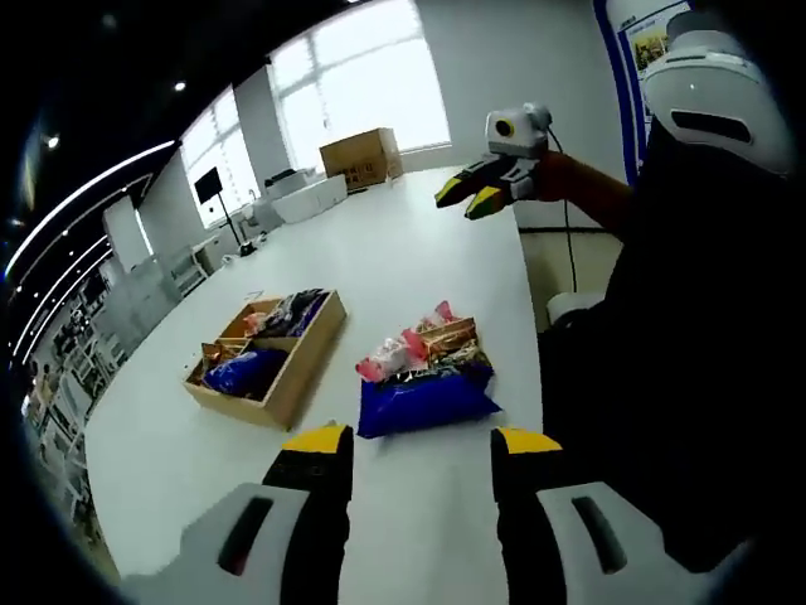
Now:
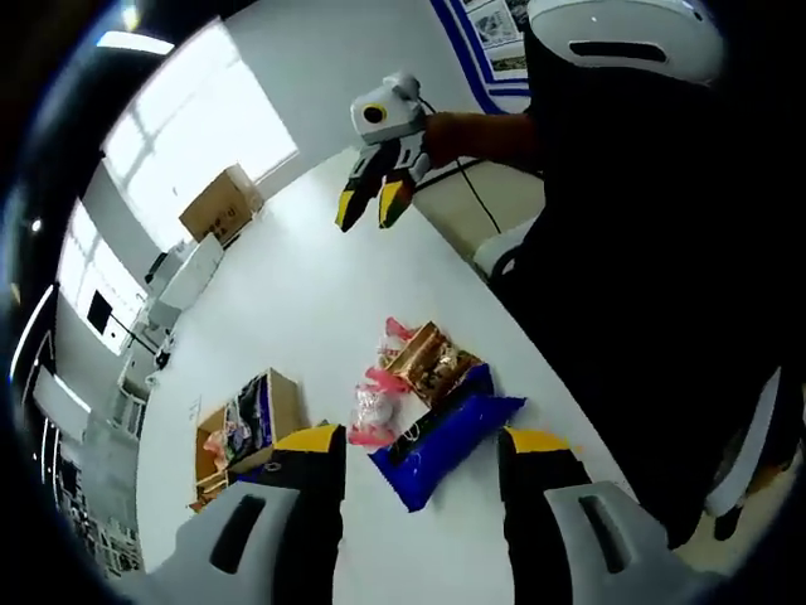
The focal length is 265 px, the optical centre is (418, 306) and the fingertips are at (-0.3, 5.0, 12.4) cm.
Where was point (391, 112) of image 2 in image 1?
[517, 132]
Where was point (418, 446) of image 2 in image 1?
[400, 389]
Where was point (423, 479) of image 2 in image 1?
[388, 419]
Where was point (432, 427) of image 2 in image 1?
[419, 381]
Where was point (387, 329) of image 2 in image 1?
[437, 307]
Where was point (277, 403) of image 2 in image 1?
[323, 316]
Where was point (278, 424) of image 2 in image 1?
[314, 329]
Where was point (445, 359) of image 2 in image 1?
[465, 350]
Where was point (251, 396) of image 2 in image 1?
[307, 299]
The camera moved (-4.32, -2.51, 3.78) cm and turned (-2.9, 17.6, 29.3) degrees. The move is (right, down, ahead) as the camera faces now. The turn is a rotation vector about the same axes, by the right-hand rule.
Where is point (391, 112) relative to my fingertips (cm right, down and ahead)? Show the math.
In image 1: (517, 132)
Lens distortion: too large to triangulate
Depth ≈ 21.8 cm
Right of the camera ≈ -2.8 cm
Down from the camera ≈ -19.8 cm
From the fingertips = (right, down, depth) - fingertips = (-2.8, -19.8, 21.8) - (-0.3, 5.0, 12.4) = (-2.5, -24.8, 9.4) cm
Between the fingers? no
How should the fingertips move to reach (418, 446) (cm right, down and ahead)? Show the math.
In image 1: (400, 389)
Lens distortion: small
With the camera's turn undone = (400, 389) rotated by (2.9, -17.6, -29.3) degrees = (361, 397)
Parallax in x = 361 - 418 = -57 px
Pixels from centre = 361 - 418 = -57 px
Depth = (focal length * move right - pixels from centre * move ahead) / parallax = (265 * (-4.32) - (-57) * 3.78) / (-57) = (-1144.8 - (-215.46)) / (-57) = -929.34 / (-57) = 16.3 cm
Right of the camera ≈ 0.0 cm
Down from the camera ≈ 9.7 cm
From the fingertips = (right, down, depth) - fingertips = (0.0, 9.7, 16.3) - (-0.3, 5.0, 12.4) = (0.3, 4.7, 3.9) cm
Between the fingers? no
